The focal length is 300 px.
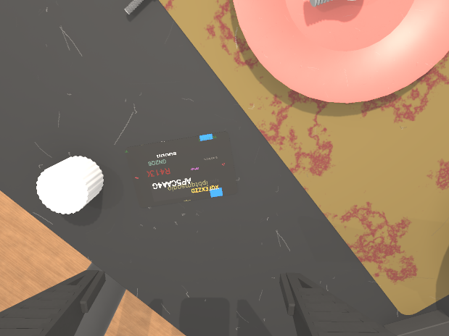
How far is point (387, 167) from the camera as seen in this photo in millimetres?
250

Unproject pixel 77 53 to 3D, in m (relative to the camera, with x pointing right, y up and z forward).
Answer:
(-0.111, 0.086, 0.228)

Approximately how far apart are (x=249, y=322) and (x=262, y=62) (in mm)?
240

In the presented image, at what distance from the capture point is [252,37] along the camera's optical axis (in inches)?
8.24

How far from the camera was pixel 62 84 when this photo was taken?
0.767 ft

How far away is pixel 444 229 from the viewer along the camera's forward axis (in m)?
0.266

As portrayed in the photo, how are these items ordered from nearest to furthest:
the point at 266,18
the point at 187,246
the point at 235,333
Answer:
the point at 266,18, the point at 187,246, the point at 235,333

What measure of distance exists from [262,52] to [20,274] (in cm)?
148.1

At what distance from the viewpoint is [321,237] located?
0.270m

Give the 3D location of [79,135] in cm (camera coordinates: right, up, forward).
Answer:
(-11.8, 2.6, 24.5)

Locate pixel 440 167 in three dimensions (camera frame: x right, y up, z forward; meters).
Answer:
(0.178, 0.001, 0.250)

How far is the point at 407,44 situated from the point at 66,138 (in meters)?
0.267

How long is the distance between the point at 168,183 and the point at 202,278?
0.320 feet

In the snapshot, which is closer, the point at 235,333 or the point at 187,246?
the point at 187,246

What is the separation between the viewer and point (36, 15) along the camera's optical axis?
8.67 inches

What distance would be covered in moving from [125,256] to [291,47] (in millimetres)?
225

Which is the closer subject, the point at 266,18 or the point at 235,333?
the point at 266,18

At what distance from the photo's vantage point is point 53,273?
1271 millimetres

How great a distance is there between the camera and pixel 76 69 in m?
0.231

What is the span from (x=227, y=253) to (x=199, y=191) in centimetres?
6.5

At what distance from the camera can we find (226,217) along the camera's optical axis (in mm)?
265

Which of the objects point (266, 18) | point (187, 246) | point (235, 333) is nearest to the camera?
point (266, 18)
